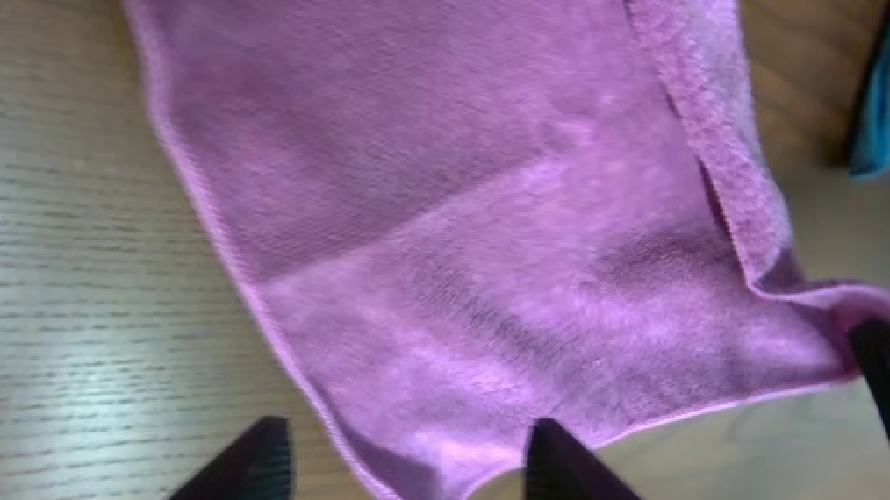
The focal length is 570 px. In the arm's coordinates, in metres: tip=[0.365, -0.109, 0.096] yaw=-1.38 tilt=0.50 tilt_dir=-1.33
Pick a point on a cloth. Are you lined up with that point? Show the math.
Cloth: pixel (452, 111)
Spot straight below the gripper: (238, 222)
Offset right in the picture: about 0.077 m
Offset up in the picture: about 0.029 m
Picture right, in the arm's axes = (cos(yaw), sin(yaw)) = (cos(-1.38), sin(-1.38)) = (0.190, -0.982)
Picture up, in the arm's axes = (-sin(yaw), cos(yaw)) = (0.982, 0.190)
Move = offset right * picture right + offset up * picture up = 0.077 * (0.190, -0.982) + 0.029 * (0.982, 0.190) = (0.043, -0.070) m
Goal = tip + move = (0.365, -0.109) + (0.043, -0.070) = (0.408, -0.179) m
Length of the move = sqrt(0.043^2 + (-0.070)^2) = 0.082 m
Lined up (within 0.02 m)? 0.082 >= 0.02, so no
